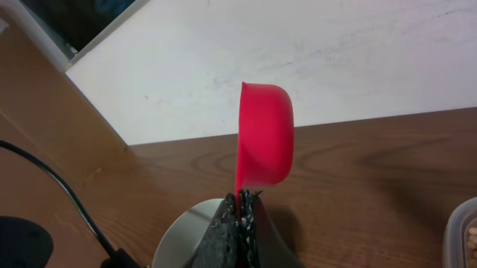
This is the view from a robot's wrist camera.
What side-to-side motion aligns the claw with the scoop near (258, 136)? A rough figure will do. right 1 cm
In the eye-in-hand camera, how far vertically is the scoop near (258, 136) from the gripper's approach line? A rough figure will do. up 3 cm
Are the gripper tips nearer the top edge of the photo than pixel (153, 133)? no
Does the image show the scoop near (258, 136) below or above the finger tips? above
